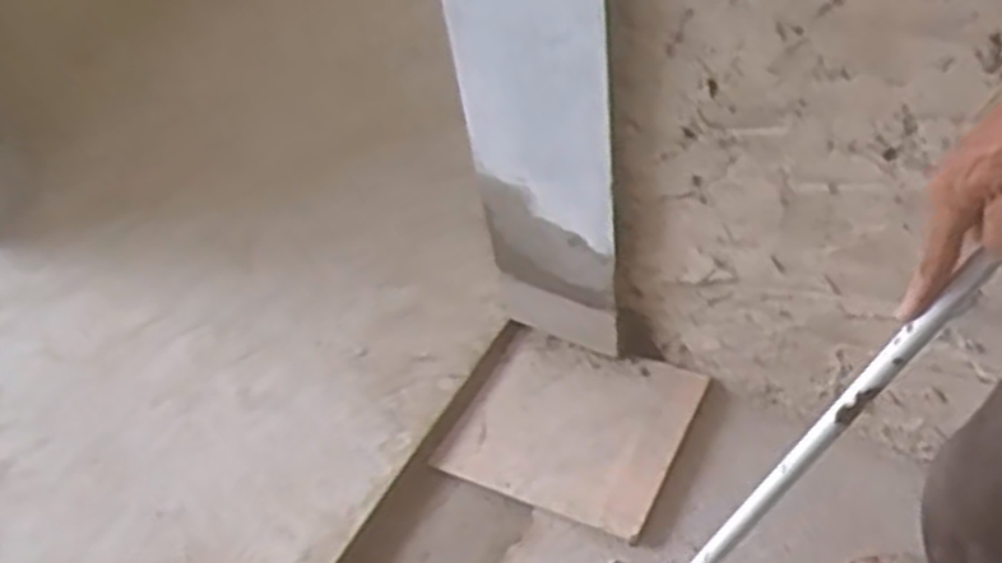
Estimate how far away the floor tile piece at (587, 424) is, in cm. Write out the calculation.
Endpoints: (481, 392), (672, 466)
Actual size ≈ 26.5 cm
Size in the image = √((672 − 481)² + (466 − 392)²) = 205 px
Focal length ≈ 1000 px
Depth = focal length × actual size / size in the image = 1000 × 26.5 / 205 = 129.3 cm
